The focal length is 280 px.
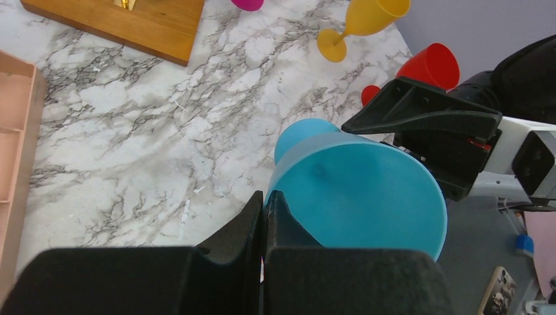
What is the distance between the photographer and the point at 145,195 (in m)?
0.40

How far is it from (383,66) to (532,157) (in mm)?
480

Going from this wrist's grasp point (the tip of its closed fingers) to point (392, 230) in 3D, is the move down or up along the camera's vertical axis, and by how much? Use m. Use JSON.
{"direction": "down", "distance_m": 0.021}

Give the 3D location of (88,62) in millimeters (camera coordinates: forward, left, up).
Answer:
(395, 270, 138)

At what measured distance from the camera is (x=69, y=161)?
366 mm

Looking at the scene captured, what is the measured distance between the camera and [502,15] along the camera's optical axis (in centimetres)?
57.0

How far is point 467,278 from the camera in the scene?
64.7 centimetres

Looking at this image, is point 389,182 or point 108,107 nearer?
point 389,182

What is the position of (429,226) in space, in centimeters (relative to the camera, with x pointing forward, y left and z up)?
(14.1, -7.4, -3.3)

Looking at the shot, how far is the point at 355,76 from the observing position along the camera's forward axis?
0.61m

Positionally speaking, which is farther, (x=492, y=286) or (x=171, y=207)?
(x=492, y=286)

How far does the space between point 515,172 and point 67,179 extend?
1.626 feet

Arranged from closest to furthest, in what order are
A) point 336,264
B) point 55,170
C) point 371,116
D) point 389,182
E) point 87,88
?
point 336,264 < point 389,182 < point 371,116 < point 55,170 < point 87,88

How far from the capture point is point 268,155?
0.49 meters

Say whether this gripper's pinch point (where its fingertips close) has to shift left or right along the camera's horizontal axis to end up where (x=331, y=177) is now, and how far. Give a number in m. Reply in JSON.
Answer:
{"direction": "right", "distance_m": 0.042}

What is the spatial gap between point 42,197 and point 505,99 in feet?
1.76

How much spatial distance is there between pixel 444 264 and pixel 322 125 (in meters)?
0.55

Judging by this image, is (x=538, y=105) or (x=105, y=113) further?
(x=105, y=113)

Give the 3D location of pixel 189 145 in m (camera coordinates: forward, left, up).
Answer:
(0.436, 0.140, 0.024)

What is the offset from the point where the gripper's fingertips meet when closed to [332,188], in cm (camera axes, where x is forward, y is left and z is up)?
(4.4, -4.3, 0.0)

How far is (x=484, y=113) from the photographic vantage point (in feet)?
0.73

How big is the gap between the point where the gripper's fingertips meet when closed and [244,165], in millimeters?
324

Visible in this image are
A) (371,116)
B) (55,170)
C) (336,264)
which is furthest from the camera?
(55,170)

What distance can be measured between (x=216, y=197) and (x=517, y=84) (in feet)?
1.28

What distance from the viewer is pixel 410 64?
0.49m

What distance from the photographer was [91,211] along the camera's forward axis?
36.7cm

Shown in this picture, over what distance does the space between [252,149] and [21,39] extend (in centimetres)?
34.1
